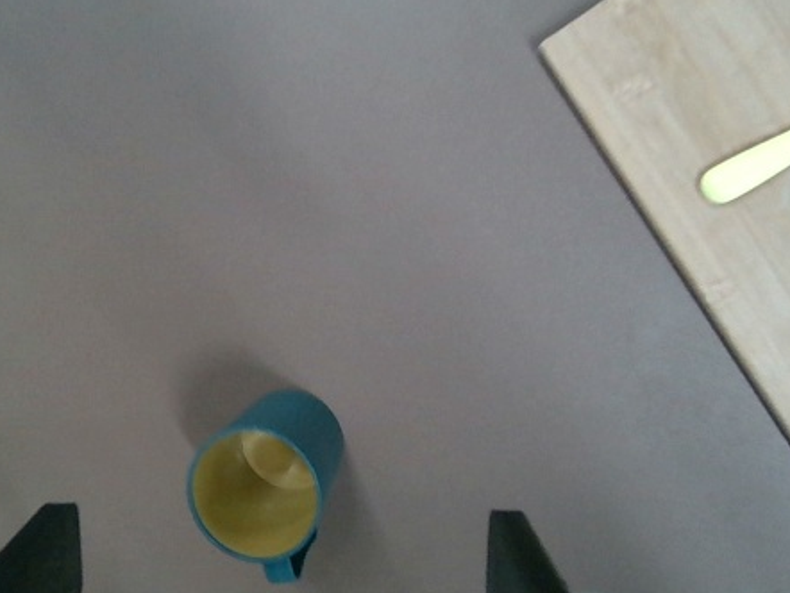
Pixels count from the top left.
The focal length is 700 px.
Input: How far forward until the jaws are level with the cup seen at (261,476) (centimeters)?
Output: 31.4 centimeters
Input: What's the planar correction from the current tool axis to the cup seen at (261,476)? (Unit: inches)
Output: left by 1.5 inches, down by 3.9 inches
